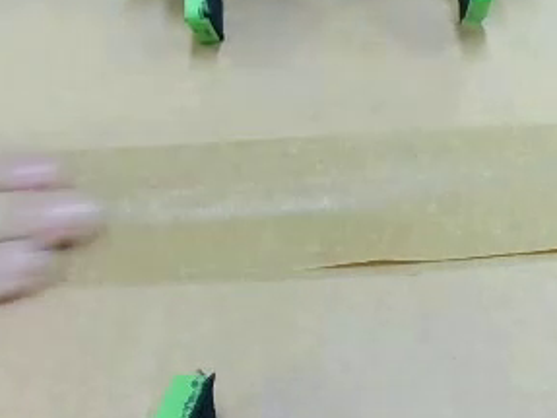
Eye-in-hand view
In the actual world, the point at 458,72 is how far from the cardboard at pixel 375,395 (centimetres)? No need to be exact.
11
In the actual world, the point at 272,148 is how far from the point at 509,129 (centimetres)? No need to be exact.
7
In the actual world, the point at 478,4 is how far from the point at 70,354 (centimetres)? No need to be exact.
15
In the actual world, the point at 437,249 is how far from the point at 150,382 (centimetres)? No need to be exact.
8
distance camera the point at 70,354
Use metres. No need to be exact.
0.16
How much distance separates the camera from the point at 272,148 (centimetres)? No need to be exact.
19
